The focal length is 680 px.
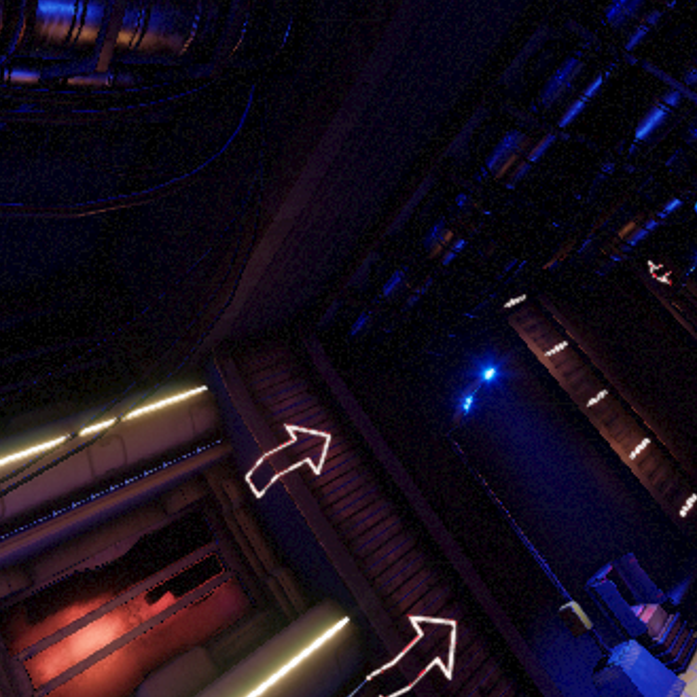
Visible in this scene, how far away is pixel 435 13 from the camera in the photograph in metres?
7.95

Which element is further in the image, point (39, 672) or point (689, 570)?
point (689, 570)

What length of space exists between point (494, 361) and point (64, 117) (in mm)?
12860

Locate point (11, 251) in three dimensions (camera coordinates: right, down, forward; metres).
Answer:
(-6.08, -1.83, 12.41)

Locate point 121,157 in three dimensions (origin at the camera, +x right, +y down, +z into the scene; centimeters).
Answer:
(-403, -346, 1197)

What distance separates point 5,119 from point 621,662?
12.3m

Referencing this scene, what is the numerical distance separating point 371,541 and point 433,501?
1.97m

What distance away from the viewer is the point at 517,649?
1234cm

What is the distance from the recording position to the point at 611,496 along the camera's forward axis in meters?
16.6

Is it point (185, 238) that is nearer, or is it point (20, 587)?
point (20, 587)

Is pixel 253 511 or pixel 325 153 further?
pixel 253 511

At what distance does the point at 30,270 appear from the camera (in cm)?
1318

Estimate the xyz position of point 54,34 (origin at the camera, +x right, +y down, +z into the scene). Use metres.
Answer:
(-3.00, -3.23, 6.73)

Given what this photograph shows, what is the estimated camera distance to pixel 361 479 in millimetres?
13101

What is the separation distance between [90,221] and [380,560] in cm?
824

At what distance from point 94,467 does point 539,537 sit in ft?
29.7

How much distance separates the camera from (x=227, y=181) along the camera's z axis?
1056 cm

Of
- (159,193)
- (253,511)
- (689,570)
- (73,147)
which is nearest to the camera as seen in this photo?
(159,193)

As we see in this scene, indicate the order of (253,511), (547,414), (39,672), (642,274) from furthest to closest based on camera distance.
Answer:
(642,274) > (547,414) > (253,511) > (39,672)

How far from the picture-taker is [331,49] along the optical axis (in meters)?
8.36

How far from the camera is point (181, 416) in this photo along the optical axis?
1226 cm

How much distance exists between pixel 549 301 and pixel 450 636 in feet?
35.6

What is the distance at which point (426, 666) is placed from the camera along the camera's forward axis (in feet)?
38.0
